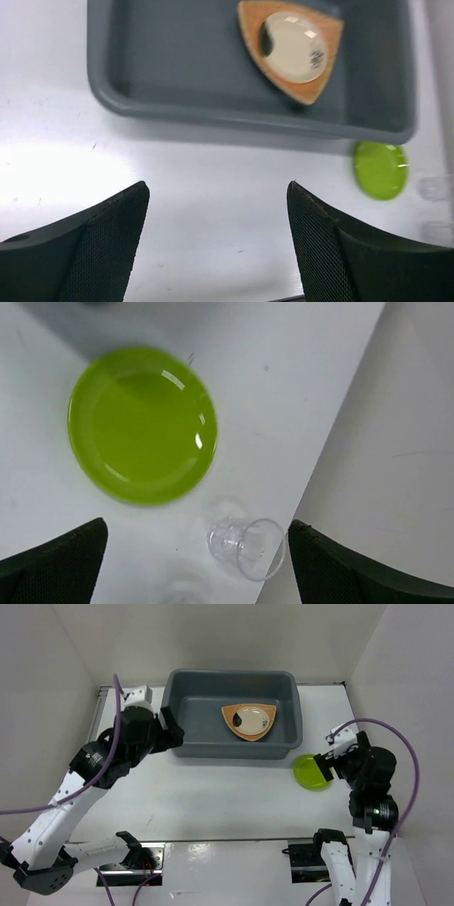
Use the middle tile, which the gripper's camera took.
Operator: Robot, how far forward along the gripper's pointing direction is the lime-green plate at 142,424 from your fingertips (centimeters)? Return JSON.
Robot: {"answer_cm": 15.3}
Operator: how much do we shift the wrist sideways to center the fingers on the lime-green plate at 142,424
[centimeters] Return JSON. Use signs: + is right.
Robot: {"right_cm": -5.8}
